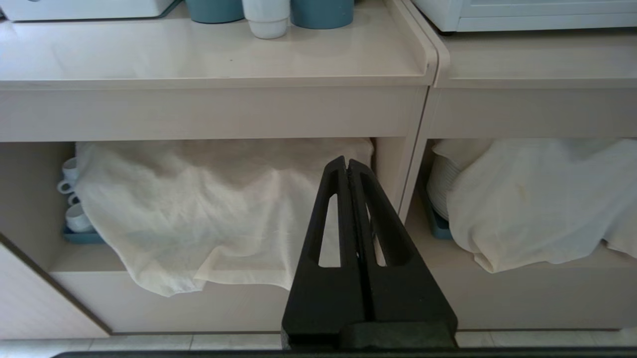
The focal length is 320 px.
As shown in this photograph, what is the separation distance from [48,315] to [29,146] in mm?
489

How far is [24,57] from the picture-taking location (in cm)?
48.5

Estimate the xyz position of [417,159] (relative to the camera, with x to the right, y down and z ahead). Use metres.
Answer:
(0.162, -0.037, 0.539)

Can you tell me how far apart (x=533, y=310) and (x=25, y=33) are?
4.436 feet

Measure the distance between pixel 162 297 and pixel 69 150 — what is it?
456mm

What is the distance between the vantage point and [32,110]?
0.461 meters

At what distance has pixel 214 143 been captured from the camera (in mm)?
765

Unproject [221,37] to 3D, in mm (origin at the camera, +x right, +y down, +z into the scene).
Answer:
(-163, -240, 541)

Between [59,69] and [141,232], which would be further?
[141,232]

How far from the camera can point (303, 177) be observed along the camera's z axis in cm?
71.6

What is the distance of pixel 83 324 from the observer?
0.935 m

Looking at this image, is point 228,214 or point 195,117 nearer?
point 195,117

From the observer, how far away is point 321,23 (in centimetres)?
55.9

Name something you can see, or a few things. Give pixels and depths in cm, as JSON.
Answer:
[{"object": "cup", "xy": [268, 22], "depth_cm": 51.0}]

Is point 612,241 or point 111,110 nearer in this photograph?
point 111,110

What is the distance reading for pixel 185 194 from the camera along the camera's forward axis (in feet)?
2.403

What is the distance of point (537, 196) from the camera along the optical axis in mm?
717

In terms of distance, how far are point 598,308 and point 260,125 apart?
1100 mm
